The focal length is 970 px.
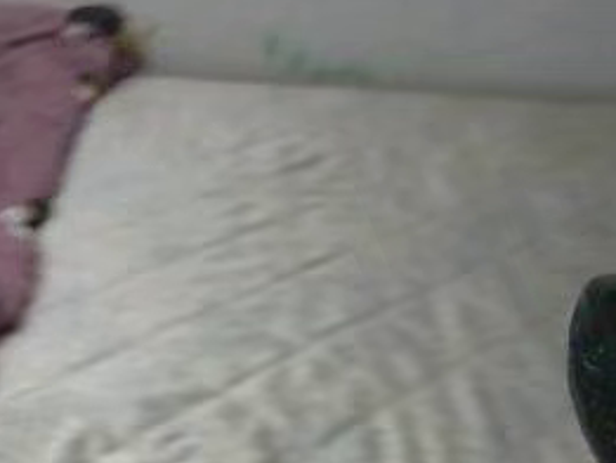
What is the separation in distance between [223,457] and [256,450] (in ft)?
0.082

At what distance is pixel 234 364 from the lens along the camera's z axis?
0.785 meters

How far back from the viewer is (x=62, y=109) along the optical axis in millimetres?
1208

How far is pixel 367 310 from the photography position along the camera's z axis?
0.882 metres

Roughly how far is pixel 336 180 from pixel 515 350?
36.4 centimetres

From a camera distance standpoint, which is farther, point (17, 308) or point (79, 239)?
point (79, 239)

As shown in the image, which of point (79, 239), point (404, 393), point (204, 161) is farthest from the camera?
point (204, 161)

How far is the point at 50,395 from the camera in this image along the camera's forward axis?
726 millimetres

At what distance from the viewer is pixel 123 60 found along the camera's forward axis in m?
1.391

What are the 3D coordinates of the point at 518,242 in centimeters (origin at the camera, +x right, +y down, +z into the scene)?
(21.8, 1.2, 103.8)

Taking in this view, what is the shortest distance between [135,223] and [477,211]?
1.253 ft

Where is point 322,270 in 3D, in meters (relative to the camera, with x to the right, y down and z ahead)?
(0.013, 0.038, 0.943)

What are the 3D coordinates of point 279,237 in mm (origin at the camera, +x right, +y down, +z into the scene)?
(-30, 7, 997)

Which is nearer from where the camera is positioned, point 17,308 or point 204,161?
point 17,308

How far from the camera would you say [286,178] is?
1.133 metres

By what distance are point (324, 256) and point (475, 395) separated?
245 mm

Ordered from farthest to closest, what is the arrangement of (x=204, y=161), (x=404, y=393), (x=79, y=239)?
(x=204, y=161) → (x=79, y=239) → (x=404, y=393)

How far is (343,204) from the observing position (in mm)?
1085

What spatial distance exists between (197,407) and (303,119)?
66.2 cm

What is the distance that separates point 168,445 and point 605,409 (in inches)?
24.36

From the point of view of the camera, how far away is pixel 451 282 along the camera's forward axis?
3.095 ft

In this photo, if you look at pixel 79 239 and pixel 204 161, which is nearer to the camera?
pixel 79 239

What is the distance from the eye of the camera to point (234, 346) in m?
0.810
